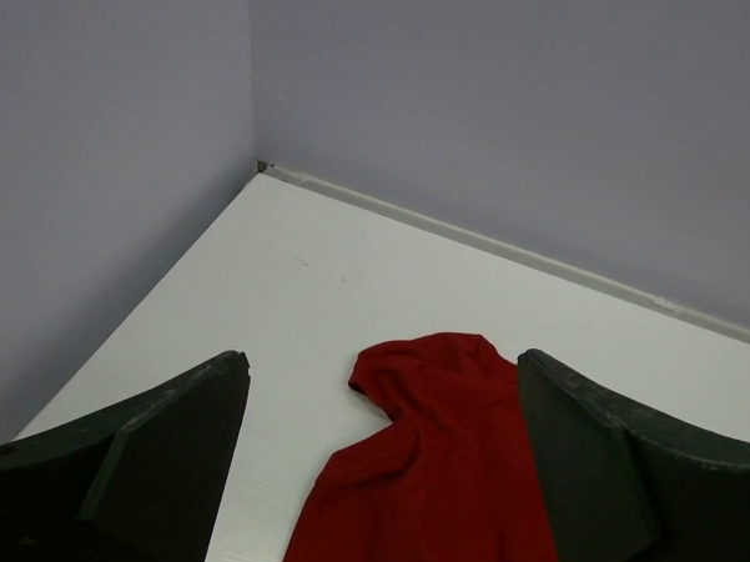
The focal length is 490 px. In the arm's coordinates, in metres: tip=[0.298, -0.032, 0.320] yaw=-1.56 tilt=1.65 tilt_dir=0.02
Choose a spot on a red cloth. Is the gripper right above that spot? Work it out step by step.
Red cloth: pixel (424, 511)
Where the gripper would land: below the image
Error right in the image ≈ 0.089 m
Error up in the image ≈ 0.071 m
Image right, in the arm's axes = (cos(yaw), sin(yaw)) = (cos(-1.56), sin(-1.56)) = (0.011, -1.000)
Image up, in the arm's axes = (-sin(yaw), cos(yaw)) = (1.000, 0.011)
Move = error right × image right + error up × image up = 0.089 × (0.011, -1.000) + 0.071 × (1.000, 0.011) = (0.072, -0.088) m
New position = tip + move = (0.298, -0.032) + (0.072, -0.088) = (0.370, -0.120) m
Length of the move = √(0.072² + (-0.088)²) = 0.114 m
Lined up (within 0.02 m)? 0.114 ≥ 0.02, so no
